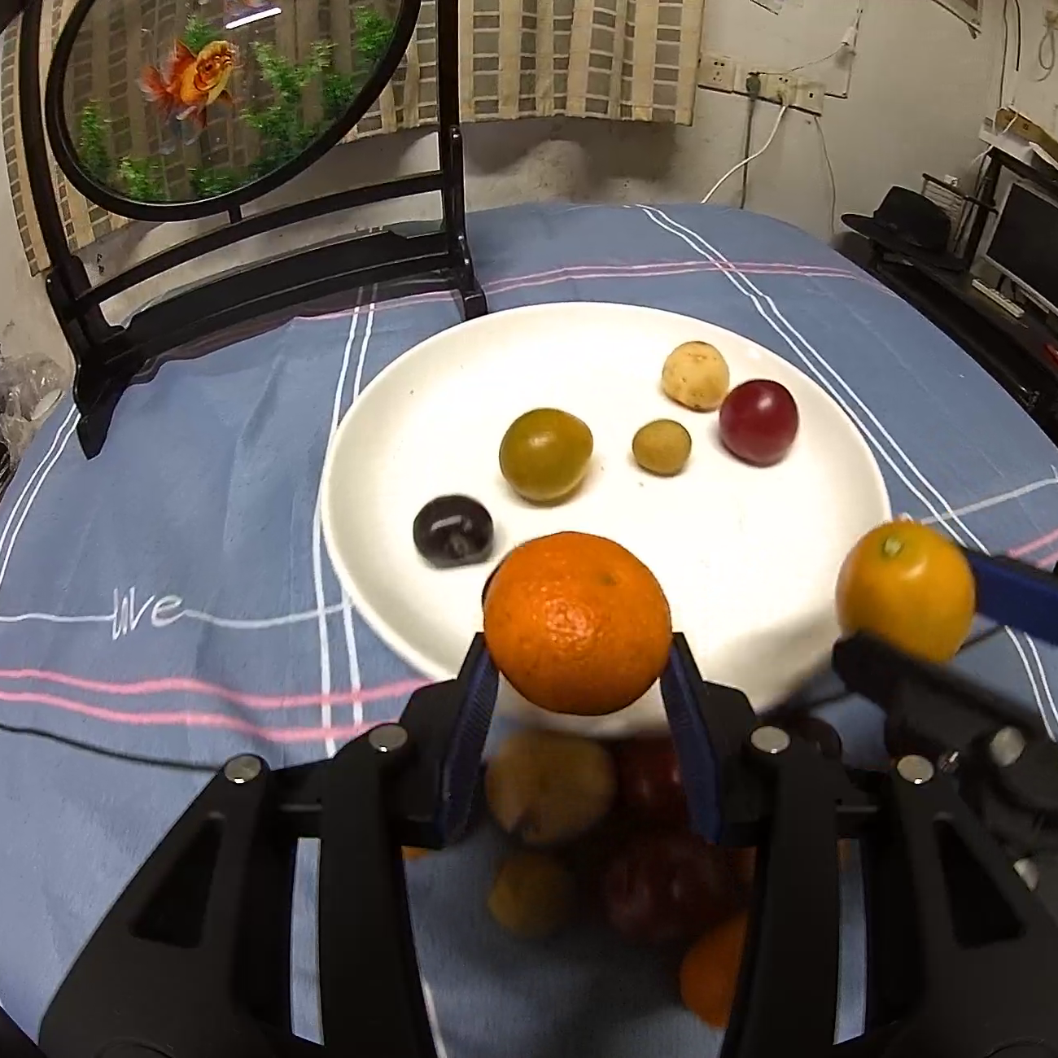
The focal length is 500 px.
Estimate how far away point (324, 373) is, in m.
0.30
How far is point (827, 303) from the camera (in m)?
0.36
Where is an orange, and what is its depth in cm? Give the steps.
Position in the image: (574, 611)
Edges: (483, 623), (671, 623)
Size in pixels = 671 − 483 = 188 px
Real size ≈ 4.1 cm
Distance from the camera = focal length × real size ÷ size in pixels = 500 × 4.1 ÷ 188 = 10.9 cm
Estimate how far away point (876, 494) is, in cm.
20.1
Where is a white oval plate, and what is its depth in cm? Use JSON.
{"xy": [746, 548], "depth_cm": 21.3}
